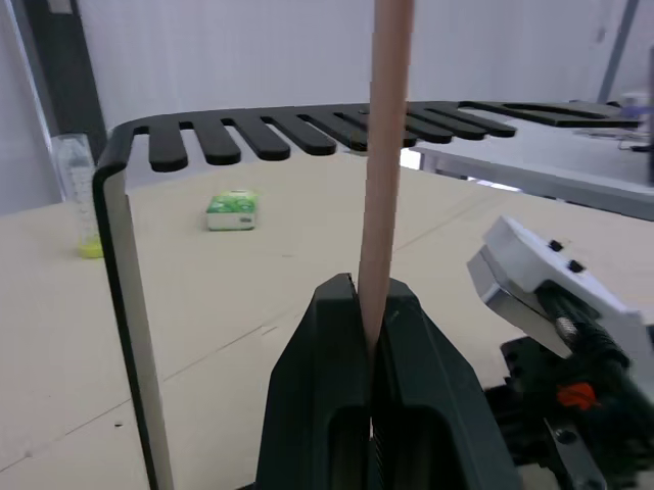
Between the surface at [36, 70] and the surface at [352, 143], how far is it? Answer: Roughly 74.2 cm in a straight line.
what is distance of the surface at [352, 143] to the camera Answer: Its depth is about 9.0 cm.
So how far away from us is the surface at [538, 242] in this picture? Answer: Roughly 15.7 cm from the viewpoint.
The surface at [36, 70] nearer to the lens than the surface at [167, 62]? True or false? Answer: True
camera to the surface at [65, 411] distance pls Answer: 23.1 cm or so.
